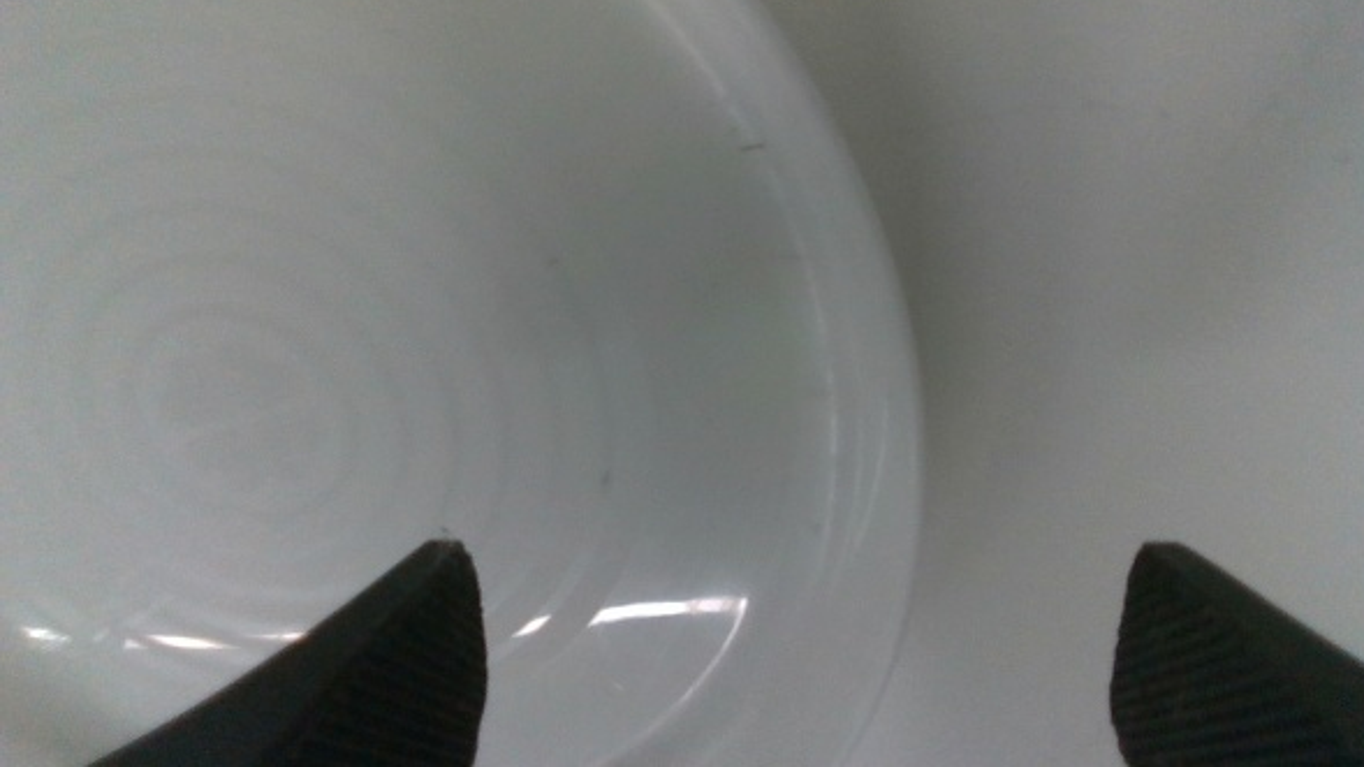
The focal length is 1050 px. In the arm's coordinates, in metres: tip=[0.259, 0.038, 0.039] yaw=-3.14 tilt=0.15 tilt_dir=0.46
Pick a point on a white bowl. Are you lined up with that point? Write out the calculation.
White bowl: pixel (445, 267)
Spot straight below the gripper: (825, 438)
Offset right in the image ≈ -0.055 m
Offset up in the image ≈ 0.027 m
Image right, in the arm's axes = (cos(yaw), sin(yaw)) = (cos(-3.14), sin(-3.14)) = (-1.000, -0.002)
Image up, in the arm's axes = (-sin(yaw), cos(yaw)) = (0.002, -1.000)
Move = offset right × image right + offset up × image up = -0.055 × (-1.000, -0.002) + 0.027 × (0.002, -1.000) = (0.055, -0.027) m
Goal = tip + move = (0.259, 0.038) + (0.055, -0.027) = (0.314, 0.011) m
Length of the move = √(0.055² + (-0.027)²) = 0.061 m
Lined up (within 0.02 m)? 0.061 ≥ 0.02, so no
